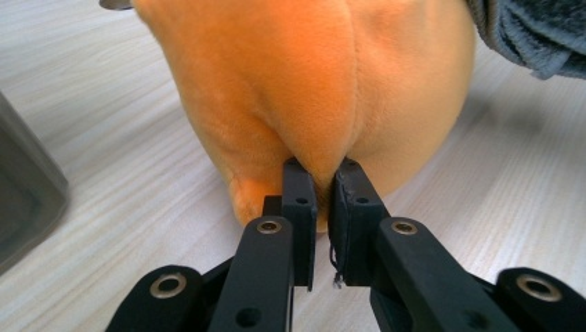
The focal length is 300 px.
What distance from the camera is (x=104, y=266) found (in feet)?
0.43

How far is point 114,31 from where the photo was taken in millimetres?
260

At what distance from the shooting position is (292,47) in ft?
0.29

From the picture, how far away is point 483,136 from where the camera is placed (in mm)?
189

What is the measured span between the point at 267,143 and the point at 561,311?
77 millimetres

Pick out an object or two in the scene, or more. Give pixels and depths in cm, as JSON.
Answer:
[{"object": "orange plush", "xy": [311, 104], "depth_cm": 8.1}]

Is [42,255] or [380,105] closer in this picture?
[380,105]

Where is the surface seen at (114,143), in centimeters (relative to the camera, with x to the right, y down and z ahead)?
(-10.7, -1.4, 17.8)

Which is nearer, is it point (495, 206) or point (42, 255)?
point (42, 255)

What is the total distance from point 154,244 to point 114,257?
18 mm

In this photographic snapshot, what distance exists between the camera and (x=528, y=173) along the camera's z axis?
0.17 meters

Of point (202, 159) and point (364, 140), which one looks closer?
point (364, 140)

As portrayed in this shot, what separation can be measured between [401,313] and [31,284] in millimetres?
149

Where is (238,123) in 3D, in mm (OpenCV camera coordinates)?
(-17, -13, 91)

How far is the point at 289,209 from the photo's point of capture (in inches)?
3.00

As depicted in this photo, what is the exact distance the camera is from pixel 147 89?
21.0cm

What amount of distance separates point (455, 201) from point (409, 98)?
7.6cm

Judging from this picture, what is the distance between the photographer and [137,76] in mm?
219
